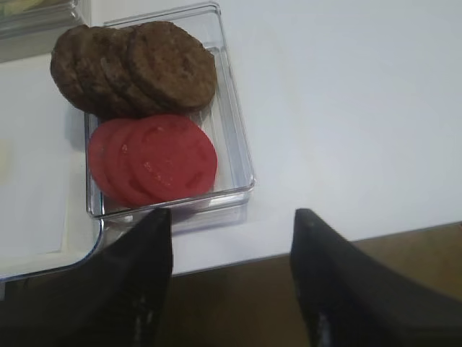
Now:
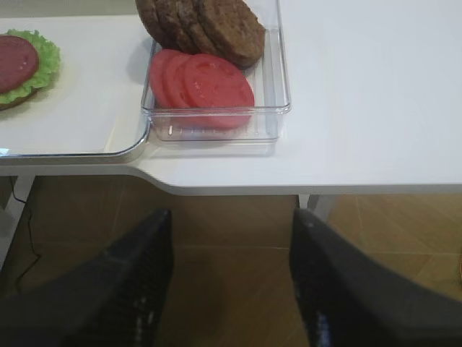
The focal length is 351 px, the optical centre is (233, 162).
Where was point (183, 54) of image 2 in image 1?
[124, 124]
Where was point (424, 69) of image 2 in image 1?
[397, 74]
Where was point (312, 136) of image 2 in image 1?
[285, 188]
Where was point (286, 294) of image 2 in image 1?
hidden
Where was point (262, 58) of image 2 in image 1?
[216, 91]
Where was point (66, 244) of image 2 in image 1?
hidden
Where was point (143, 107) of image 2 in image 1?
[90, 211]
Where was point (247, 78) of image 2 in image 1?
[204, 124]
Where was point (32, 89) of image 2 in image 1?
out of view
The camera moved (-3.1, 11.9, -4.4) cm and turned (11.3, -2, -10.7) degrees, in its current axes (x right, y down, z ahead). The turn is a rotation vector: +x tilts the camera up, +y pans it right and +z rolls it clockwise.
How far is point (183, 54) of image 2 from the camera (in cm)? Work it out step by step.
In image 1: (124, 124)
Lens distortion: small
Without the rotation = (124, 124) rotated by (-11.3, 2, 10.7) degrees = (140, 175)
Parallax in y = 175 − 54 = 121 px
Pixels from centre = 175 − 162 = 13 px
Depth = (focal length × move down − pixels from centre × move ahead) ÷ parallax = (351 × 11.9 − 13 × (-4.4)) ÷ 121 = (4176.9 − (-57.2)) ÷ 121 = 4234.1 ÷ 121 = 35.0 cm
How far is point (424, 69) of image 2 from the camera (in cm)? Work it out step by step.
In image 1: (397, 74)
Lens distortion: small
Without the rotation = (397, 74) rotated by (-11.3, 2, 10.7) degrees = (416, 176)
Parallax in y = 176 − 69 = 107 px
Pixels from centre = 176 − 162 = 14 px
Depth = (focal length × move down − pixels from centre × move ahead) ÷ parallax = (351 × 11.9 − 14 × (-4.4)) ÷ 107 = (4176.9 − (-61.6)) ÷ 107 = 4238.5 ÷ 107 = 39.6 cm
